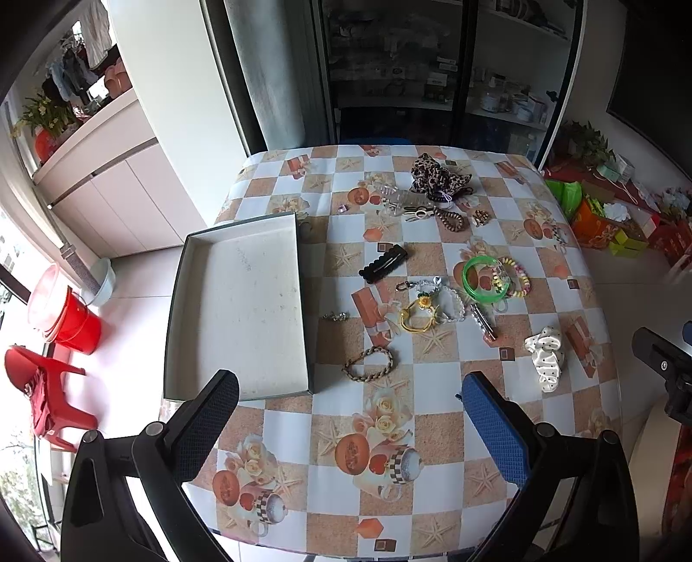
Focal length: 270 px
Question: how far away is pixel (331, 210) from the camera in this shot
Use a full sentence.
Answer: Along the camera's viewing axis, pixel (331, 210) is 46.1 cm out.

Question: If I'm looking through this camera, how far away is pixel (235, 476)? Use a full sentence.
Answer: Pixel (235, 476) appears at a camera distance of 26.0 cm.

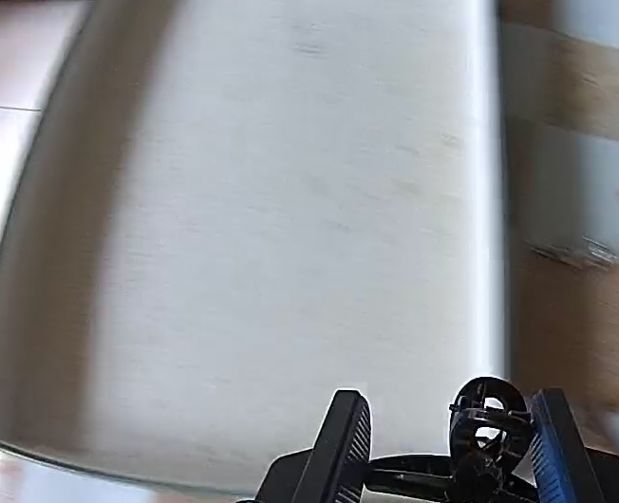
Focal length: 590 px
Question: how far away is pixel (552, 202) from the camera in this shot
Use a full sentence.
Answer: Along the camera's viewing axis, pixel (552, 202) is 24.0 cm out.

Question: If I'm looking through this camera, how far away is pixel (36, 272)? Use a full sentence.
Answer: Pixel (36, 272) appears at a camera distance of 25.3 cm.

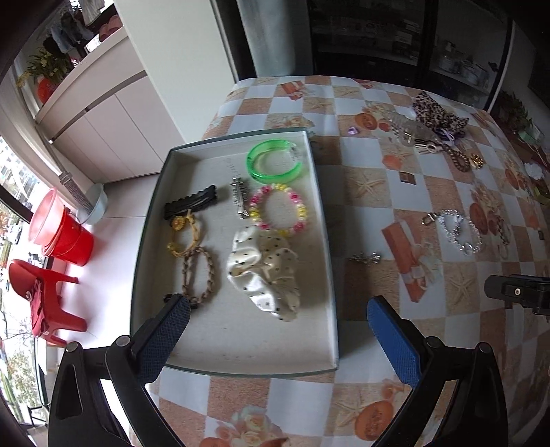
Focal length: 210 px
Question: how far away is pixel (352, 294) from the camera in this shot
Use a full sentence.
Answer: Along the camera's viewing axis, pixel (352, 294) is 19.7 cm out.

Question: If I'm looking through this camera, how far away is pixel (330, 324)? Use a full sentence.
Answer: Pixel (330, 324) appears at a camera distance of 18.0 cm.

